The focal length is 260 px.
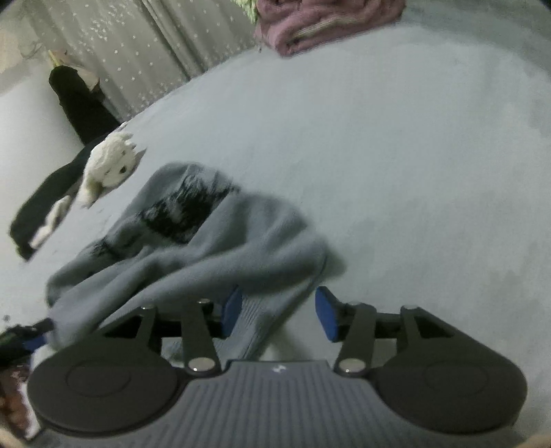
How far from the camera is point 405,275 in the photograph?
157 mm

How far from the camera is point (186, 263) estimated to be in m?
0.19

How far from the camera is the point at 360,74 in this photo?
0.38 meters

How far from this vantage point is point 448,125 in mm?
219

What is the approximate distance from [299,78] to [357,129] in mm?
292

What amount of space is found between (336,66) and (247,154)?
0.31 m

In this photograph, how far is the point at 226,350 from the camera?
0.15 metres

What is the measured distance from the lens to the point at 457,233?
0.15 meters

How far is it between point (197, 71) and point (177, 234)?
7.322 feet

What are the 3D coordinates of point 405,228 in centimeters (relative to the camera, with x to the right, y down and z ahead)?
(9.7, 0.1, 17.8)

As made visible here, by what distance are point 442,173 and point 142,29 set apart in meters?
2.50

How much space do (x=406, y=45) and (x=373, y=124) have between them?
1.158 ft

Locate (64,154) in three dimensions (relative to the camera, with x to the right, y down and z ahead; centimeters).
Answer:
(-190.6, -65.4, 161.6)

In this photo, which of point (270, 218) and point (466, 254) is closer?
point (466, 254)

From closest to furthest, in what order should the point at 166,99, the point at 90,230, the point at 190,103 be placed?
the point at 90,230, the point at 190,103, the point at 166,99

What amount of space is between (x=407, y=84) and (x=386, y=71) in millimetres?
79

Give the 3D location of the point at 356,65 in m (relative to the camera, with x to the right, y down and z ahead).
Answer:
(0.156, -0.321, 0.415)

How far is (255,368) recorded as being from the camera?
0.182 ft

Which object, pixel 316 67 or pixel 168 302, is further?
pixel 316 67

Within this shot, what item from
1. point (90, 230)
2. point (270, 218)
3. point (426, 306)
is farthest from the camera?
point (90, 230)

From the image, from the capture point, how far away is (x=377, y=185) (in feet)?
0.71

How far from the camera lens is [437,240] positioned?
0.522 ft

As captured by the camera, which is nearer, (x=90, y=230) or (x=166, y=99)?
(x=90, y=230)
